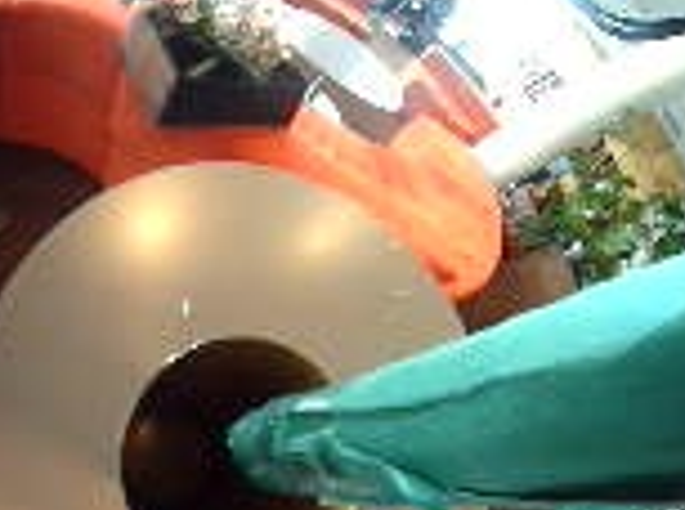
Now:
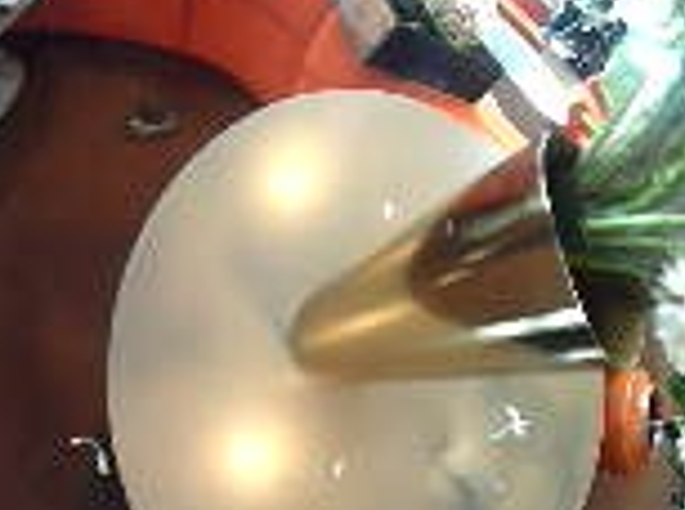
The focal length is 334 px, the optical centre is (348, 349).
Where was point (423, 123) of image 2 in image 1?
[214, 184]
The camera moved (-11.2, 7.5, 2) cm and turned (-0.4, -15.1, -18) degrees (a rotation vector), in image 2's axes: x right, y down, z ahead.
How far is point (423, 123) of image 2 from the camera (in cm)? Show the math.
In image 1: (214, 184)
Lens distortion: too large to triangulate
Estimated depth ≈ 46.5 cm
